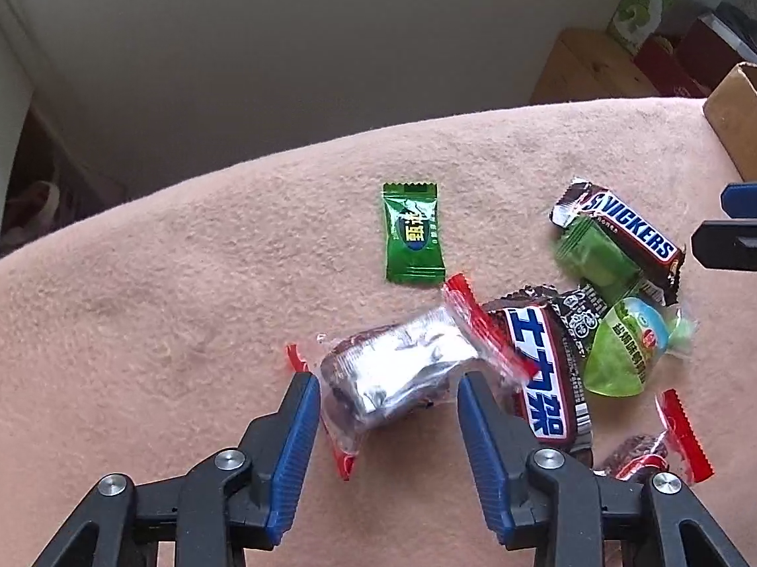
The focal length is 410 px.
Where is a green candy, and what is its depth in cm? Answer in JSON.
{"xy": [409, 206], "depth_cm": 18.1}
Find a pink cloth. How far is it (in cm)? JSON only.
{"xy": [126, 340], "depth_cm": 15.0}
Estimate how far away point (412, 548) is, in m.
0.13
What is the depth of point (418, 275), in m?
0.17
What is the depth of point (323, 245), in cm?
17.4
